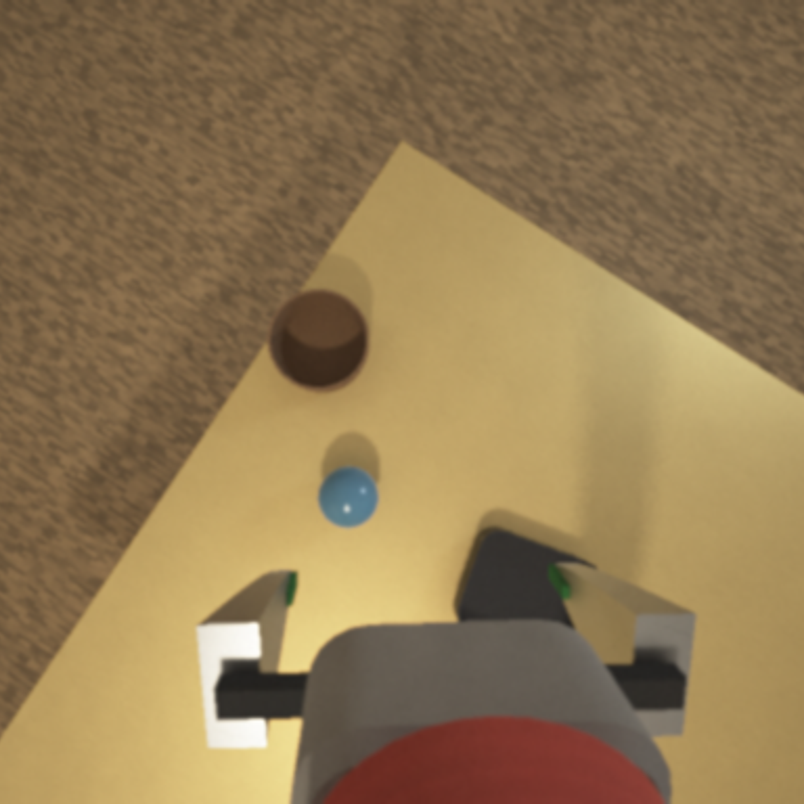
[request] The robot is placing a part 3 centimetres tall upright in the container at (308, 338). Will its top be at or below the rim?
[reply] Yes.
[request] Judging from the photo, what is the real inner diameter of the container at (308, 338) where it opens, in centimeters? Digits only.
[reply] 10
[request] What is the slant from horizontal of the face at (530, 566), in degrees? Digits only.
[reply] 0
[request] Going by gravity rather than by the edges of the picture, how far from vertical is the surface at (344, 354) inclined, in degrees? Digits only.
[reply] 90
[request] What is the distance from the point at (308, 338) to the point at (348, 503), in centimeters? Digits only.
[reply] 20
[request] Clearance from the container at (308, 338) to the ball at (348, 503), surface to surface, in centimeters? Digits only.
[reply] 8
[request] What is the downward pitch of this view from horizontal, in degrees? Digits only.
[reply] 85
